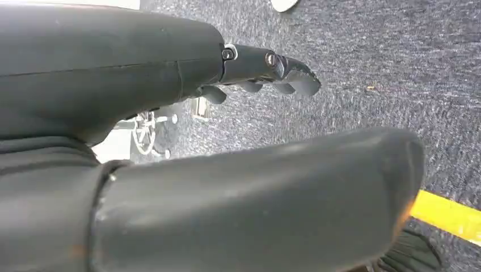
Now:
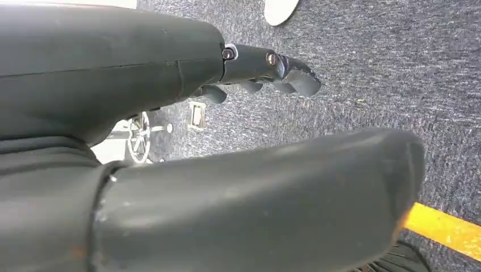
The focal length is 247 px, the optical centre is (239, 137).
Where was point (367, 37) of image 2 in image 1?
[379, 21]
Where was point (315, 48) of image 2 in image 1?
[323, 34]
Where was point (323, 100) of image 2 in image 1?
[331, 88]
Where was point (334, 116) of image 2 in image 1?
[343, 104]
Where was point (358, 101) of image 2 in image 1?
[368, 88]
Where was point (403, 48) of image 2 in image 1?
[416, 32]
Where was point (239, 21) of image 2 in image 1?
[244, 8]
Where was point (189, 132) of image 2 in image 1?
[194, 122]
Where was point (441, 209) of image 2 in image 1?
[453, 199]
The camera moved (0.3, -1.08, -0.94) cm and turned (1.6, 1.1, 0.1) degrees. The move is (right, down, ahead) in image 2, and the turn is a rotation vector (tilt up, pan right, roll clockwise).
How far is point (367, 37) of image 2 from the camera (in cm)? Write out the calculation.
In image 1: (379, 21)
Lens distortion: small
Without the rotation = (379, 21) rotated by (-1.6, -1.1, -0.1) degrees = (371, 30)
Disparity in y = 30 - 37 = -7 px, too small to triangulate
Depth ≈ 51.9 cm
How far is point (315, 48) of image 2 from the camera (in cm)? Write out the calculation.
In image 1: (323, 34)
Lens distortion: small
Without the rotation = (323, 34) rotated by (-1.6, -1.1, -0.1) degrees = (317, 42)
Disparity in y = 42 - 48 = -6 px, too small to triangulate
Depth ≈ 59.8 cm
